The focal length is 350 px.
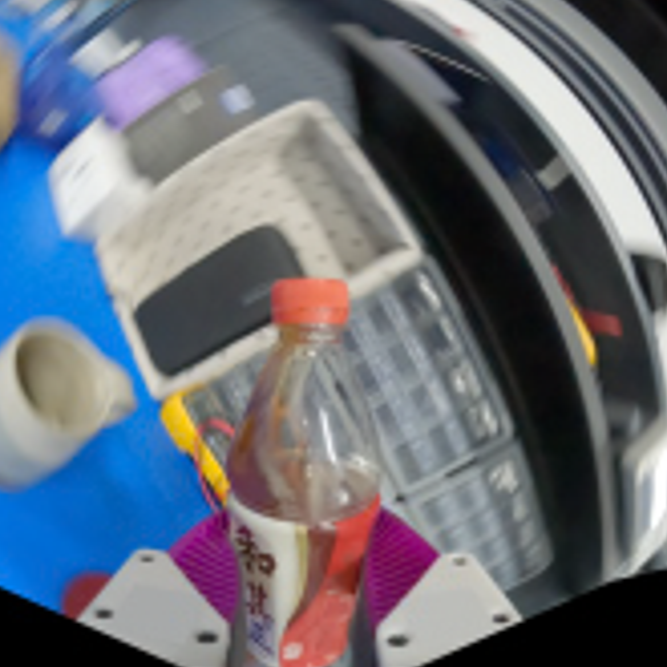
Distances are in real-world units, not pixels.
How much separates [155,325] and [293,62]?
0.702m

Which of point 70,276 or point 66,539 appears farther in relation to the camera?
point 70,276

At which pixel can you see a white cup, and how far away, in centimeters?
(38, 398), 17.8 centimeters

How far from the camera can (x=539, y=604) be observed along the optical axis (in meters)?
0.567

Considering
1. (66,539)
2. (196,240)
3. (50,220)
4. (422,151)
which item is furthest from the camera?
(196,240)

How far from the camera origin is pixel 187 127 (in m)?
0.431

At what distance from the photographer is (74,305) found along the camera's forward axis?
0.318 meters

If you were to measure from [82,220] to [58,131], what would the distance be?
0.199 meters

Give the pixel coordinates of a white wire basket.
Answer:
[252, 204]

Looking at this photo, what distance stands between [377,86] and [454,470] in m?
0.545

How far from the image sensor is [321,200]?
45.0 cm

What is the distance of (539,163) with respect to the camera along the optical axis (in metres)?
0.444

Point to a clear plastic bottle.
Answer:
(305, 458)

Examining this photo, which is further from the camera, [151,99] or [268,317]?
[151,99]

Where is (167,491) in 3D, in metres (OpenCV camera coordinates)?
(-0.174, 0.166, 0.319)

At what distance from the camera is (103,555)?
0.190 meters

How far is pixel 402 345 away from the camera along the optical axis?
18.04 inches

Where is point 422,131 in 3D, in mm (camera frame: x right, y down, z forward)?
(115, -252, 377)

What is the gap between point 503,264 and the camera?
0.389 metres

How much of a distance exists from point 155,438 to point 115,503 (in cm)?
11.4
